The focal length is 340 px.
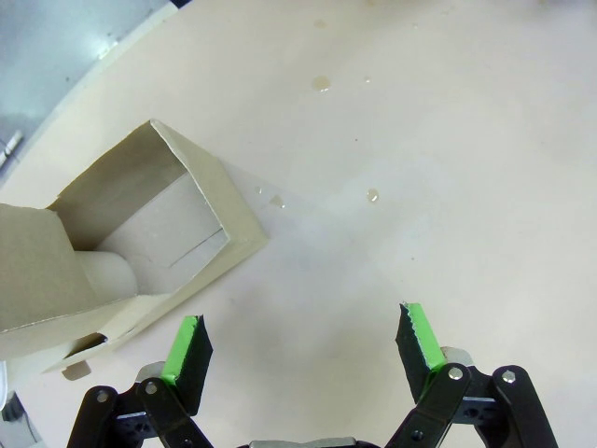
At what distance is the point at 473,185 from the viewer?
226 millimetres

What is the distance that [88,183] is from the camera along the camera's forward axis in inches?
7.17

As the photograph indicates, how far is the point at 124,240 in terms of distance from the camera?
26.2cm

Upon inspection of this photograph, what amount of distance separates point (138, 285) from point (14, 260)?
0.14 metres

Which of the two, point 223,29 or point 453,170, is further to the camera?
point 223,29

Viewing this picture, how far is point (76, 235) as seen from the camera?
0.735ft

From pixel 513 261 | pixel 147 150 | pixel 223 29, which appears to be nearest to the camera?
pixel 147 150

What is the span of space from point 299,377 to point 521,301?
18.0cm

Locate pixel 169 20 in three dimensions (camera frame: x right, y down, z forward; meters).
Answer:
(-0.128, -0.207, 0.273)

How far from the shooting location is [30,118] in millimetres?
1449

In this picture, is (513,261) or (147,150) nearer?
(147,150)

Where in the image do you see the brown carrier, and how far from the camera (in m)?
[141,234], 0.260 m

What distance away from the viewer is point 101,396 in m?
0.09

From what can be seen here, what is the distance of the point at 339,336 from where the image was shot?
0.769ft

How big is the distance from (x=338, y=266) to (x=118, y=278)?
6.63 inches

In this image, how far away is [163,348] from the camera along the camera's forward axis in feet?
0.83

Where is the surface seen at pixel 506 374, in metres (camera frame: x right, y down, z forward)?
(0.065, 0.045, 0.085)

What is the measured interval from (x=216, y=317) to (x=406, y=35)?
0.900 feet
